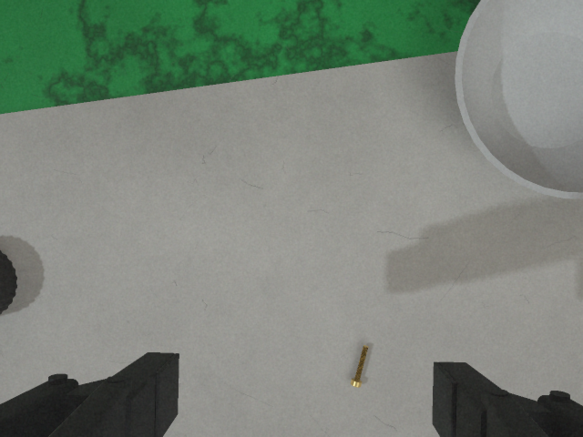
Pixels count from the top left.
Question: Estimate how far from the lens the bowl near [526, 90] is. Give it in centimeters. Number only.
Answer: 25.1

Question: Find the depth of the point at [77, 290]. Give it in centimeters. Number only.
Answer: 27.2

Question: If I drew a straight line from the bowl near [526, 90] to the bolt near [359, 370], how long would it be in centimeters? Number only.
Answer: 16.8

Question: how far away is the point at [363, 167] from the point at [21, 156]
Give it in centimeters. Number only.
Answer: 18.7

